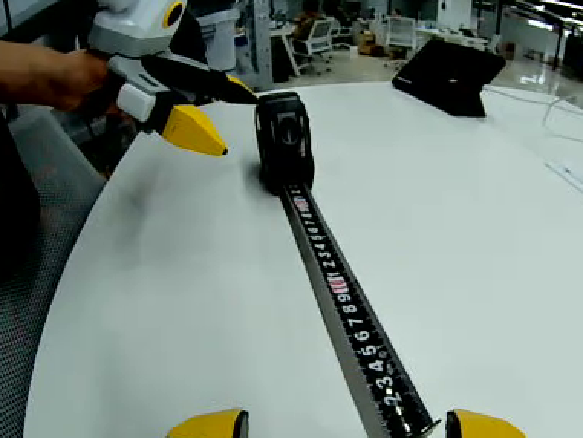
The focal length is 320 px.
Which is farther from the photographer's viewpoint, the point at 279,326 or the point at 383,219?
the point at 383,219

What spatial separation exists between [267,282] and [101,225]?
0.704 ft

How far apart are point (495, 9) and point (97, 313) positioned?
6.623 metres

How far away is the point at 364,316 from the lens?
0.173 m

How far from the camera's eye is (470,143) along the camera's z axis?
1.228 ft

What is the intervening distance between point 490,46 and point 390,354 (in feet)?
19.240

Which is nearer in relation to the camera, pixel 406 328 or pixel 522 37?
pixel 406 328

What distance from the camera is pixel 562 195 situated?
268mm

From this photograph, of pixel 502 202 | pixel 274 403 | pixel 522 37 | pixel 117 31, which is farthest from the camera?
pixel 522 37

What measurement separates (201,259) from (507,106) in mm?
637

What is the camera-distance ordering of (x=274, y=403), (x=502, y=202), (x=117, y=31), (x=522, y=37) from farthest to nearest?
(x=522, y=37) > (x=502, y=202) > (x=117, y=31) > (x=274, y=403)

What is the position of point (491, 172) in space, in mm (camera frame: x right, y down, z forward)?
(220, -58, 311)

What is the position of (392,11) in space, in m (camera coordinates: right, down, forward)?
(1.617, -3.830, 4.816)

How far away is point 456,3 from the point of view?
432.8 centimetres

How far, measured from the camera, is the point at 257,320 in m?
0.191

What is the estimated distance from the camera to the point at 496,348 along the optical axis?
15.0 centimetres

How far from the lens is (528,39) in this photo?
12.776 feet

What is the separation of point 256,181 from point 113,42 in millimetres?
199

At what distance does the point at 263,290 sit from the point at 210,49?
1.174 metres

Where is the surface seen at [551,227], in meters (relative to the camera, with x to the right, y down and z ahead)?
(0.237, 0.002, 0.229)

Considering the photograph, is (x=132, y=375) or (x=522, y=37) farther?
(x=522, y=37)

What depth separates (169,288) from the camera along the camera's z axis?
0.221 meters

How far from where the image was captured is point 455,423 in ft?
0.254
